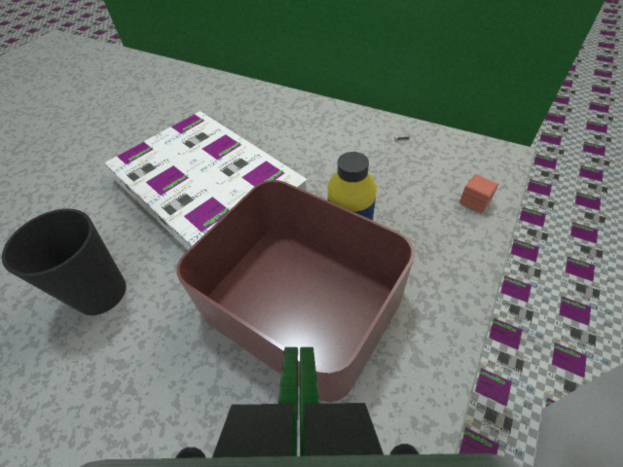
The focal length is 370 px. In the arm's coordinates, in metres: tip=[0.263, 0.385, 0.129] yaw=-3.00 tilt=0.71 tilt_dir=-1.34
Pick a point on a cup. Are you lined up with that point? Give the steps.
Cup: at (75, 277)
Where the gripper would land if lowered vertically: (318, 449)
Error right in the image ≈ -0.208 m
Error up in the image ≈ 0.127 m
Image right, in the arm's axes = (cos(yaw), sin(yaw)) = (cos(-3.00), sin(-3.00)) = (-0.990, -0.141)
Image up, in the arm's axes = (-sin(yaw), cos(yaw)) = (0.141, -0.990)
Move = error right × image right + error up × image up = -0.208 × (-0.990, -0.141) + 0.127 × (0.141, -0.990) = (0.224, -0.096) m
Target = tip + move = (0.263, 0.385) + (0.224, -0.096) = (0.487, 0.289) m
Length of the move = √(0.224² + (-0.096)²) = 0.244 m
Lined up (within 0.02 m)? 0.244 ≥ 0.02, so no
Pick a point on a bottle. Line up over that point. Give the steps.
Bottle: at (353, 185)
Where the gripper would land if lowered vertically: (318, 449)
Error right in the image ≈ 0.044 m
Error up in the image ≈ 0.208 m
Image right, in the arm's axes = (cos(yaw), sin(yaw)) = (cos(-3.00), sin(-3.00)) = (-0.990, -0.141)
Image up, in the arm's axes = (-sin(yaw), cos(yaw)) = (0.141, -0.990)
Move = error right × image right + error up × image up = 0.044 × (-0.990, -0.141) + 0.208 × (0.141, -0.990) = (-0.014, -0.212) m
Target = tip + move = (0.263, 0.385) + (-0.014, -0.212) = (0.249, 0.173) m
Length of the move = √((-0.014)² + (-0.212)²) = 0.212 m
Lined up before moving (within 0.02 m)? 0.212 ≥ 0.02, so no
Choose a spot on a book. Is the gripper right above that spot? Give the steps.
Book: at (195, 174)
Where the gripper would land if lowered vertically: (318, 449)
Error right in the image ≈ -0.146 m
Error up in the image ≈ 0.303 m
Image right, in the arm's axes = (cos(yaw), sin(yaw)) = (cos(-3.00), sin(-3.00)) = (-0.990, -0.141)
Image up, in the arm's axes = (-sin(yaw), cos(yaw)) = (0.141, -0.990)
Move = error right × image right + error up × image up = -0.146 × (-0.990, -0.141) + 0.303 × (0.141, -0.990) = (0.187, -0.279) m
Target = tip + move = (0.263, 0.385) + (0.187, -0.279) = (0.450, 0.106) m
Length of the move = √(0.187² + (-0.279)²) = 0.336 m
Lined up (within 0.02 m)? 0.336 ≥ 0.02, so no
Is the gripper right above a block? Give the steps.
Block: at (478, 193)
Where the gripper would land if lowered vertically: (318, 449)
Error right in the image ≈ 0.193 m
Error up in the image ≈ 0.249 m
Image right, in the arm's axes = (cos(yaw), sin(yaw)) = (cos(-3.00), sin(-3.00)) = (-0.990, -0.141)
Image up, in the arm's axes = (-sin(yaw), cos(yaw)) = (0.141, -0.990)
Move = error right × image right + error up × image up = 0.193 × (-0.990, -0.141) + 0.249 × (0.141, -0.990) = (-0.156, -0.274) m
Target = tip + move = (0.263, 0.385) + (-0.156, -0.274) = (0.107, 0.111) m
Length of the move = √((-0.156)² + (-0.274)²) = 0.315 m
Lined up (within 0.02 m)? 0.315 ≥ 0.02, so no
